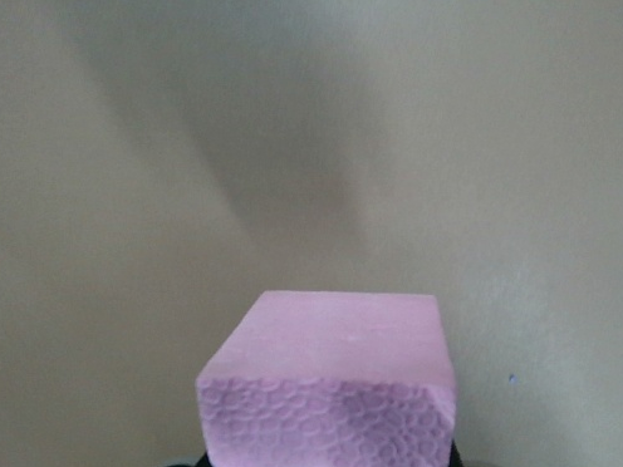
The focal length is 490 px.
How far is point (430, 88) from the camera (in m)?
0.261
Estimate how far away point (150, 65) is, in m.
0.261
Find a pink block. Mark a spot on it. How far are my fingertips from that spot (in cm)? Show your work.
Where the fingertips would meet: at (341, 449), depth ~ 16.4 cm
Pink block: at (327, 394), depth ~ 10.5 cm
Ahead = object depth - fingertip depth = 10.5 - 16.4 = -5.9 cm
Right of the fingertips ~ 0.1 cm
Down from the fingertips ~ -3.4 cm
Total distance = sqrt(ahead**2 + right**2 + down**2) = sqrt((-5.9)**2 + 0.1**2 + (-3.4)**2) = 6.8 cm
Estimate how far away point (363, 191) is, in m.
0.277
